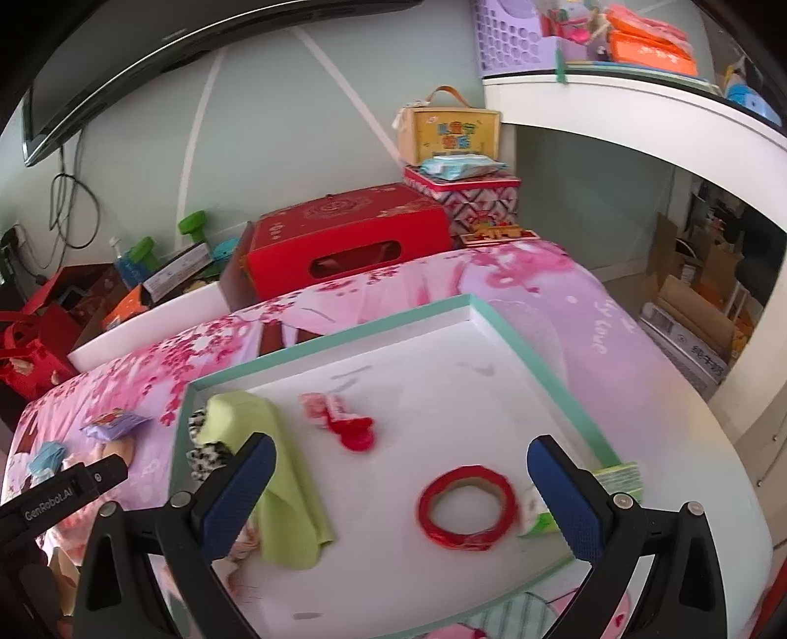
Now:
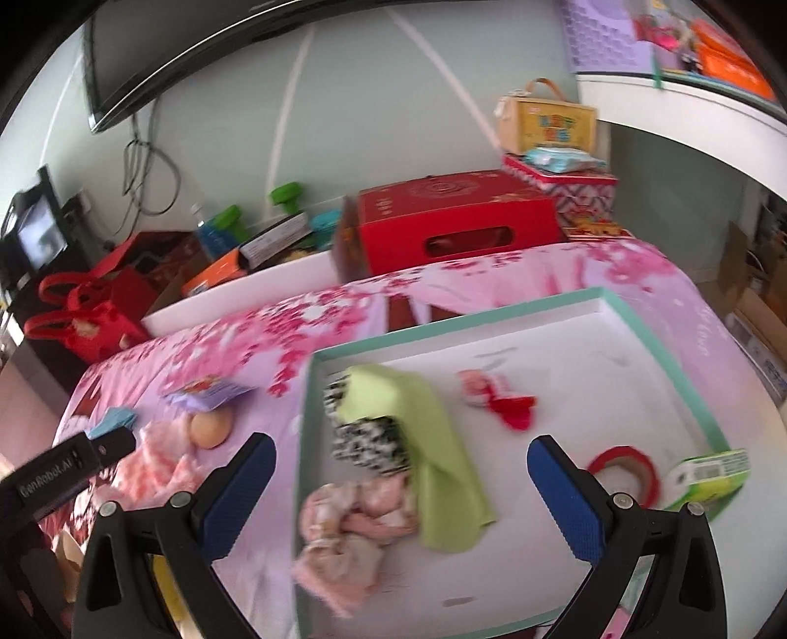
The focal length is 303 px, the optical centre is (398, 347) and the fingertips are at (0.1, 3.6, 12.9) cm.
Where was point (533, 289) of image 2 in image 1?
[404, 303]
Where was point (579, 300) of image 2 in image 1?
[445, 309]
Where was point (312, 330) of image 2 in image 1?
[198, 361]
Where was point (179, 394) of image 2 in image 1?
[91, 427]
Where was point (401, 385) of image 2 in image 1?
[239, 411]
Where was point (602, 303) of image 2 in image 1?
[472, 310]
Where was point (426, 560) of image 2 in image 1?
[273, 574]
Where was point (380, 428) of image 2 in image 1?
[216, 452]
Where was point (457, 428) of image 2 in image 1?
[298, 450]
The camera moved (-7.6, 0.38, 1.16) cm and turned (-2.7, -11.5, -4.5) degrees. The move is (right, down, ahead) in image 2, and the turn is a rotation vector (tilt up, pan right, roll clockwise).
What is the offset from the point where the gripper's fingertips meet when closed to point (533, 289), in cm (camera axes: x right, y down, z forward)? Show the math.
Match in image 1: (404, 303)
Lens distortion: too large to triangulate
Estimated depth ≈ 30.8 cm
Right of the camera ≈ 15.0 cm
Down from the camera ≈ -6.4 cm
From the fingertips = (right, down, depth) − fingertips = (15.0, -6.4, 30.8) − (0.1, 3.6, 12.9) = (14.9, -10.0, 17.9) cm
Between the fingers? no
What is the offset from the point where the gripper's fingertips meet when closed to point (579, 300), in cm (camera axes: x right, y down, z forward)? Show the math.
Match in image 1: (445, 309)
Lens distortion: too large to triangulate
Estimated depth ≈ 25.6 cm
Right of the camera ≈ 17.7 cm
Down from the camera ≈ -4.6 cm
From the fingertips = (right, down, depth) − fingertips = (17.7, -4.6, 25.6) − (0.1, 3.6, 12.9) = (17.6, -8.2, 12.7) cm
Between the fingers? no
